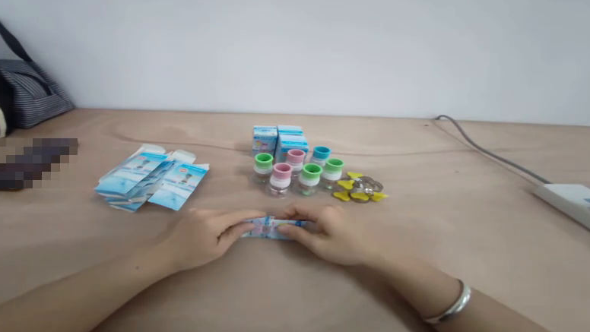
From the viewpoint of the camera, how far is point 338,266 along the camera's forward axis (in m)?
0.316

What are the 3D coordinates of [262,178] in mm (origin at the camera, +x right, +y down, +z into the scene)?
(-54, 26, 398)

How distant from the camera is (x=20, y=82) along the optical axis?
0.368 meters

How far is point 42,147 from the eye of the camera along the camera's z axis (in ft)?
1.190

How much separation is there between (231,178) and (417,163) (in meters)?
0.369

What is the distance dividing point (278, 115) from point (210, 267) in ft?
1.638

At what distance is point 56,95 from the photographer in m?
0.448

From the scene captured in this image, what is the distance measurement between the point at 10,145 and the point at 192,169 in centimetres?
31.7

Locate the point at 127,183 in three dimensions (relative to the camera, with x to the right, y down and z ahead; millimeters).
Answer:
(-221, 33, 295)

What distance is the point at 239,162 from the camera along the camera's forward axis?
0.457 meters

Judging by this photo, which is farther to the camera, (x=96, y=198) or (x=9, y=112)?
(x=9, y=112)

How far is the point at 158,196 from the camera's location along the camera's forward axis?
1.042 ft

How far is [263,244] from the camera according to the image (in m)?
0.321

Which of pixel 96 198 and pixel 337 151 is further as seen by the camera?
pixel 337 151

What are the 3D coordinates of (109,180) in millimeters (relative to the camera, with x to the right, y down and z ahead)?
(-252, 28, 296)

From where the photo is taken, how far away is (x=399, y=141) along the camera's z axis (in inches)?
24.19

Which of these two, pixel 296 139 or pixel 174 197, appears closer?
pixel 174 197

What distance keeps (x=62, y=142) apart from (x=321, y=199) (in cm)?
49.0

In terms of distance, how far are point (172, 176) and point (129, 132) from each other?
0.250m

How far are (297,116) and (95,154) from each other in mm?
508

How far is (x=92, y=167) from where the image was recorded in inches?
16.14
